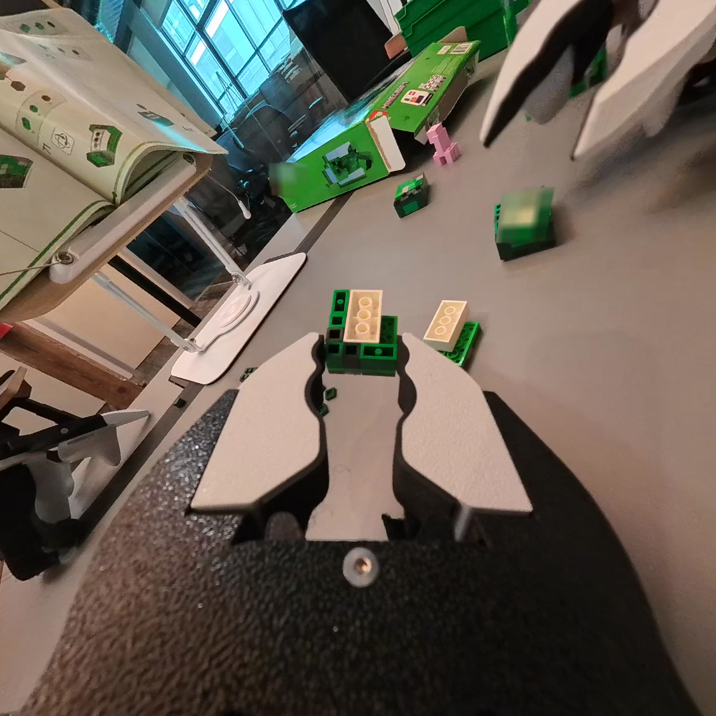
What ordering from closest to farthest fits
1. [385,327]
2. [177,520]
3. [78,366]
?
1. [177,520]
2. [385,327]
3. [78,366]

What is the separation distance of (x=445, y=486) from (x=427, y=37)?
794 millimetres

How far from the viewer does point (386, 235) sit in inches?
12.99

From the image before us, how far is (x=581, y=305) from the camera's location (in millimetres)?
157

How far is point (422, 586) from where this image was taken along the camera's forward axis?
47mm

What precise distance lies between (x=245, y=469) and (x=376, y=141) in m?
0.456

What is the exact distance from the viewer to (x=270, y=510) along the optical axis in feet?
0.209

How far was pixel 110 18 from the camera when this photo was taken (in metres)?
4.029

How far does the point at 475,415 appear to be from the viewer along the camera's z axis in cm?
8.5

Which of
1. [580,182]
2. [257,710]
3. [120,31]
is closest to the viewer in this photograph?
[257,710]

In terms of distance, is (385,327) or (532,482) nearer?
(532,482)

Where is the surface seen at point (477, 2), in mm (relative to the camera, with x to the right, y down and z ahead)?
(189, -560, 474)

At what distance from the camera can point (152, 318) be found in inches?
14.28

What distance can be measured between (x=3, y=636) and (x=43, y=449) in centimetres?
16.0

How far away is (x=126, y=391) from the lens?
2027 mm

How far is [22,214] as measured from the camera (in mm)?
250

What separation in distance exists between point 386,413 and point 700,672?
0.137m

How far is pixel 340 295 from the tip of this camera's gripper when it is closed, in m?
0.026

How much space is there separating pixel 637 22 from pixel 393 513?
29.3cm

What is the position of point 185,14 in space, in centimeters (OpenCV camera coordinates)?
(-245.0, -488.7, 427.6)

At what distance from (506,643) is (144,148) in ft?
1.314

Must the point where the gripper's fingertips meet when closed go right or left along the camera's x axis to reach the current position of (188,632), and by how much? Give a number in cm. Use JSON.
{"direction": "left", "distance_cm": 2.5}

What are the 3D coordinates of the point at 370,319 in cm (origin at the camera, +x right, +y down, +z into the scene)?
(0.6, -1.8, 14.1)

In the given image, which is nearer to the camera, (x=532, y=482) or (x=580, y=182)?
(x=532, y=482)

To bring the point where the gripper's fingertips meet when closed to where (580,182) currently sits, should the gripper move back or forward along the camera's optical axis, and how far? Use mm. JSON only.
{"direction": "forward", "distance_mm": 69}

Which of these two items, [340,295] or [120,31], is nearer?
[340,295]

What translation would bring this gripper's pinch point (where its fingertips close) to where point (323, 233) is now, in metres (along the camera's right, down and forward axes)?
(-0.053, -0.178, 0.308)
